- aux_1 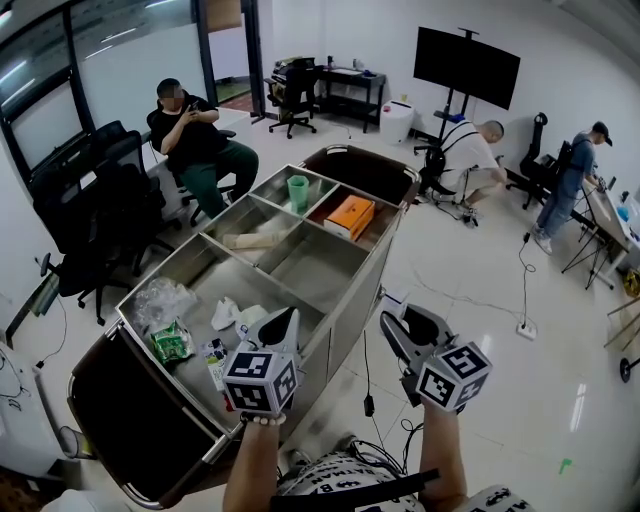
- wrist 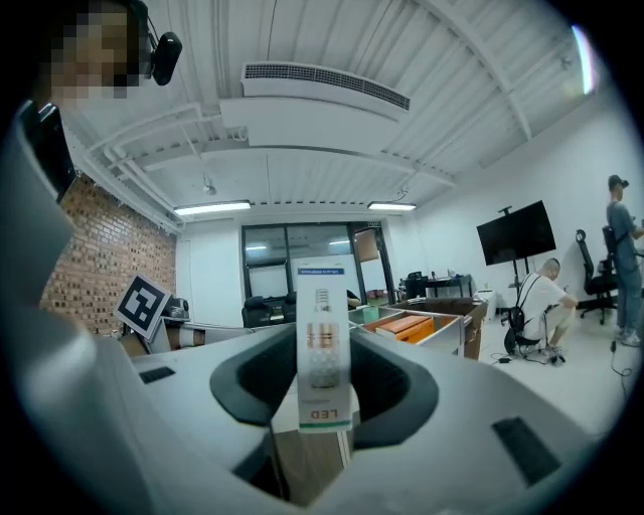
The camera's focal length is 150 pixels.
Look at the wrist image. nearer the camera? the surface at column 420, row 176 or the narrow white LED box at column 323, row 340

the narrow white LED box at column 323, row 340

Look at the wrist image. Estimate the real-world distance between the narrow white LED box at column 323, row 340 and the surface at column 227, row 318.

3.02 metres

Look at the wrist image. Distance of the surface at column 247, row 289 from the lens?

2.77 metres

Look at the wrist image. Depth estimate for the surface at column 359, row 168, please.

2.15 metres

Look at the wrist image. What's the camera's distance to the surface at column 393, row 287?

3.49 metres

